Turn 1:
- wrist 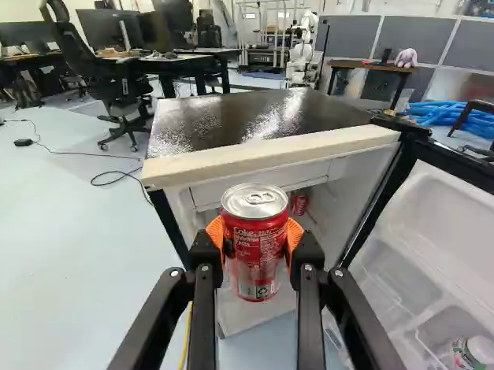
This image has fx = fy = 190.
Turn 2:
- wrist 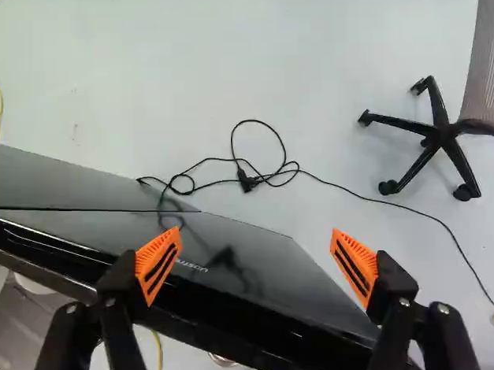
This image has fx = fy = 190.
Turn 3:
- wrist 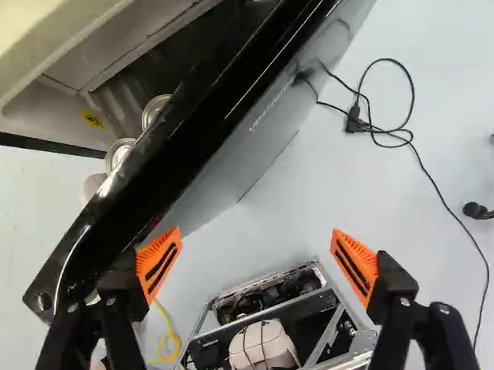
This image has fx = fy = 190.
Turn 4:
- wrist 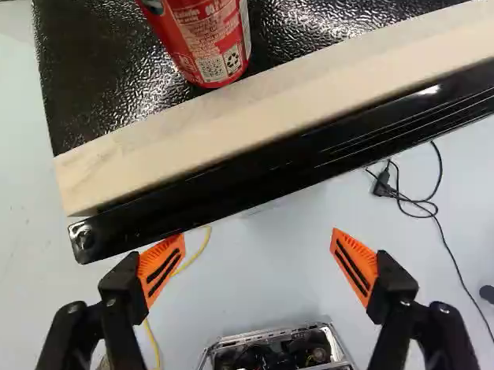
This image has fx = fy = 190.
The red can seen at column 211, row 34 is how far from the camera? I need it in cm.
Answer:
10.6 centimetres
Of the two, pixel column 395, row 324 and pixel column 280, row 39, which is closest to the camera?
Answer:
pixel column 395, row 324
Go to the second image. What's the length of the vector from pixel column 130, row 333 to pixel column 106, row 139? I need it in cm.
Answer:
129.6 centimetres
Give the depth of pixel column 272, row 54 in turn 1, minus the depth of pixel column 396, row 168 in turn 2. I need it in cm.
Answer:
446.4 centimetres
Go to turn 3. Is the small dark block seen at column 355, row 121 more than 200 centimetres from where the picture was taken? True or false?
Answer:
false
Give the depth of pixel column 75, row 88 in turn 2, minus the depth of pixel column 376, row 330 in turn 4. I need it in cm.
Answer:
37.9 centimetres
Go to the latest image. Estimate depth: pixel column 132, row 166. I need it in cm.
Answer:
14.7 centimetres
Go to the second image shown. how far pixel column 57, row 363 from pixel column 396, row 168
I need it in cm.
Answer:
119.9 centimetres
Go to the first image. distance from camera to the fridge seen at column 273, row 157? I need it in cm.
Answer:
27.8 centimetres
